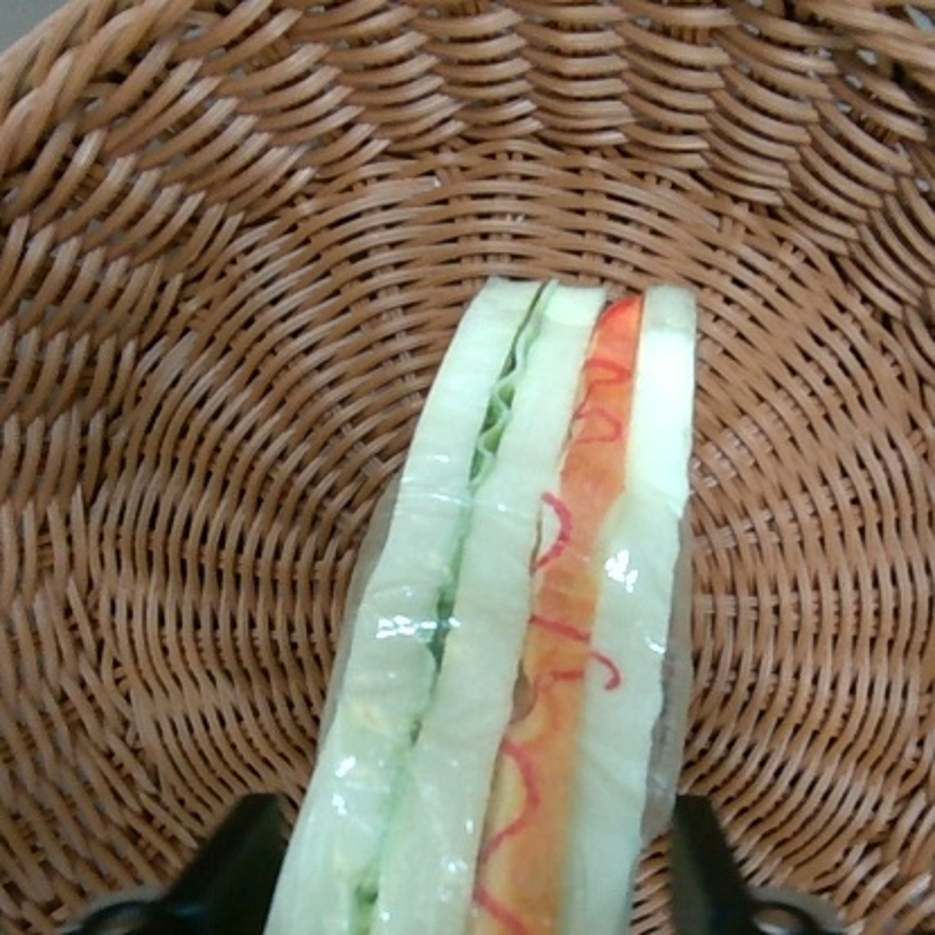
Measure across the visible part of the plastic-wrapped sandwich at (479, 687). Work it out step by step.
True size ≈ 5.4 cm
Edges: (340, 653), (677, 736)
Size in the image = √((677 − 340)² + (736 − 653)²) = 347 px
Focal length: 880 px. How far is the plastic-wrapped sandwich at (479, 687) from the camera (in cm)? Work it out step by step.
Depth = focal length × true size / size in the image = 880 × 5.4 / 347 = 13.7 cm
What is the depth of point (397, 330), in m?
0.205
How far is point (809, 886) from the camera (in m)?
0.226
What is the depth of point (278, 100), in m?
0.179
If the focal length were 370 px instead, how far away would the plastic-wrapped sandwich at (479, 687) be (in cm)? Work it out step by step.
Depth = focal length × true size / size in the image = 370 × 5.4 / 347 = 5.8 cm
